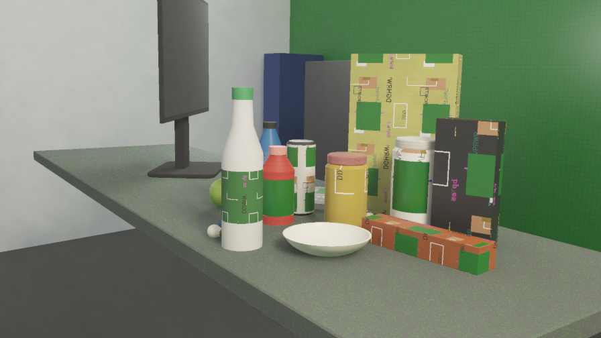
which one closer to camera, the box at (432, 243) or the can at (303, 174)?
The box.
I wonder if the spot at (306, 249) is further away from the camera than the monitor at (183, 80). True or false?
False.
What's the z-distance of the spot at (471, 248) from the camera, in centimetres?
Approx. 71.9 centimeters.
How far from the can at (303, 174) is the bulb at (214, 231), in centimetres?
Approx. 21.9 centimeters.
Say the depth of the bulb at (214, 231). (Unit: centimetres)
Approx. 85.3 centimeters.
